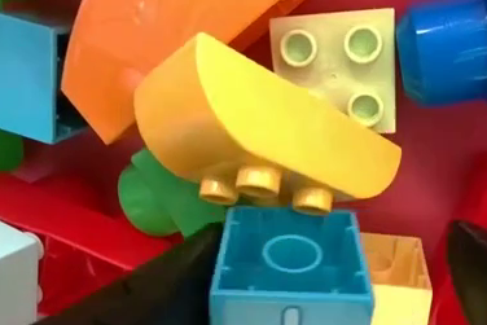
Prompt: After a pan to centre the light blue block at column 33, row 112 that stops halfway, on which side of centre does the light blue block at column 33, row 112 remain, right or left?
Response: Left.

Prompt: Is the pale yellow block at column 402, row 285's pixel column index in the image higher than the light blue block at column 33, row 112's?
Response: Yes.

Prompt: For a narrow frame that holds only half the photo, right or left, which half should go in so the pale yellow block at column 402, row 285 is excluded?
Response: Left.

